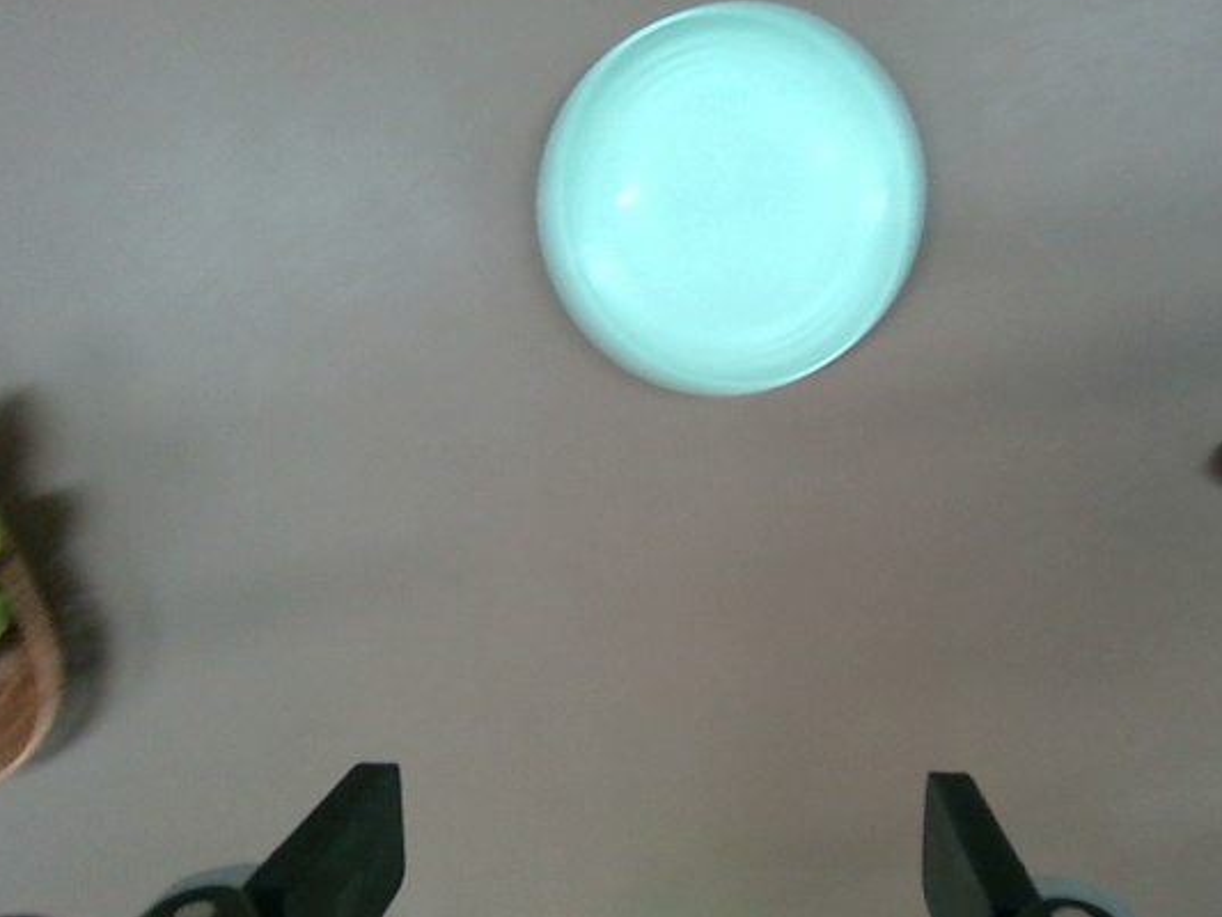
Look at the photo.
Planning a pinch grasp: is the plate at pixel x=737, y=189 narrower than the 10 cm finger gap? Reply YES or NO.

NO.

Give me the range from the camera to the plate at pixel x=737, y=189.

Maybe 49.2 cm.

